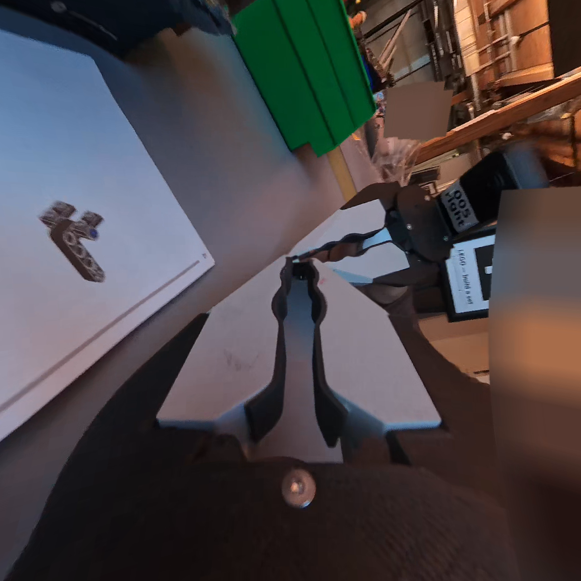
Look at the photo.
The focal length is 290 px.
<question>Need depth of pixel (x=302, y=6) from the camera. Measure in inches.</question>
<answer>Around 9.7 inches.</answer>
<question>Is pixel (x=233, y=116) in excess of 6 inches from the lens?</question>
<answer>Yes.</answer>
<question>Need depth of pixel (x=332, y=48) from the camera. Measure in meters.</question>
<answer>Around 0.259 meters.</answer>
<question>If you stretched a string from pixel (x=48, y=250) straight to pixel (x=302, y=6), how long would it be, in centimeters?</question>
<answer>Around 29.2 centimeters.</answer>
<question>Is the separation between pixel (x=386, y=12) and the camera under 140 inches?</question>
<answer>No.</answer>
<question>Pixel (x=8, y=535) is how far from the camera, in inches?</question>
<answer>Around 2.8 inches.</answer>
